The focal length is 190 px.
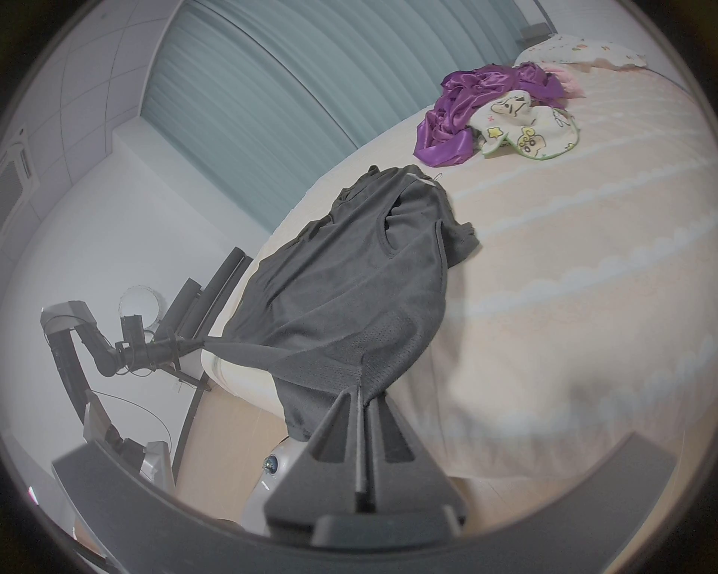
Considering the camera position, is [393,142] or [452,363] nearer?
[452,363]

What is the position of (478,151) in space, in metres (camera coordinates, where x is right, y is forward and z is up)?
(0.183, 0.230, 0.209)

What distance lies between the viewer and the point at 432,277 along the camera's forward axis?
0.464 feet

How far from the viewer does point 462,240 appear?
14.9cm

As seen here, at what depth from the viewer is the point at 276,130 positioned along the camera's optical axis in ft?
4.492

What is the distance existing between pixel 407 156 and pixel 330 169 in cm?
149.8

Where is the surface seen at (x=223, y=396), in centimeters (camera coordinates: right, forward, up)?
(-115.9, 131.1, -93.2)

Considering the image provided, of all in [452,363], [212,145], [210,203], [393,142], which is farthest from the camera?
[210,203]

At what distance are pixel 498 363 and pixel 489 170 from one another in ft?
0.754

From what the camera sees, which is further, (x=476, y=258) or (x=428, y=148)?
(x=428, y=148)

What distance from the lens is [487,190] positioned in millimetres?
176

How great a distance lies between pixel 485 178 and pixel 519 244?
122 millimetres

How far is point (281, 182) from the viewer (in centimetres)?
183.7

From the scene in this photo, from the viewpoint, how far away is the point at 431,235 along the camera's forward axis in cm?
15.5

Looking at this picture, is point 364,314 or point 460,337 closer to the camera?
point 460,337

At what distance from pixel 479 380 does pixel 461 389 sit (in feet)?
0.038

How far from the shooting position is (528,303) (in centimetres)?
9.7

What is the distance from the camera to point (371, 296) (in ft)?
0.606

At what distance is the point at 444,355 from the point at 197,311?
2.323m

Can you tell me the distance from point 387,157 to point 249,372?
639mm

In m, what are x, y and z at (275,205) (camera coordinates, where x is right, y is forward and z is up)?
(-1.002, 2.111, 0.982)

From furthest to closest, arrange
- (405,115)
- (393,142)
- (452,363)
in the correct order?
(405,115)
(393,142)
(452,363)

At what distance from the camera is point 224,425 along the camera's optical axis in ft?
3.424
